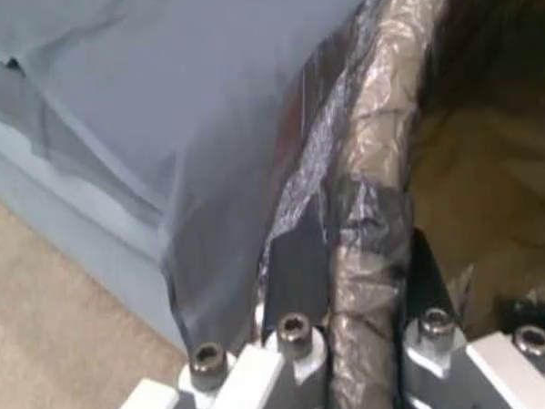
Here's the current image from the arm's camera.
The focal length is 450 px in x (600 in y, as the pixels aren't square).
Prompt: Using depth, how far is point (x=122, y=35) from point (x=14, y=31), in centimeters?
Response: 12.9 cm

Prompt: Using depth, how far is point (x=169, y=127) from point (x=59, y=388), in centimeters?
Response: 35.9 cm

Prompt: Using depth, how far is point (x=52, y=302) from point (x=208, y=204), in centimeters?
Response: 41.8 cm

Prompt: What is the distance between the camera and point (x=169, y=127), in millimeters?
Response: 381 mm

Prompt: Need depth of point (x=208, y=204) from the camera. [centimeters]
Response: 37.3 cm

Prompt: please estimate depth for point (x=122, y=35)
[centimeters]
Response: 48.2 cm

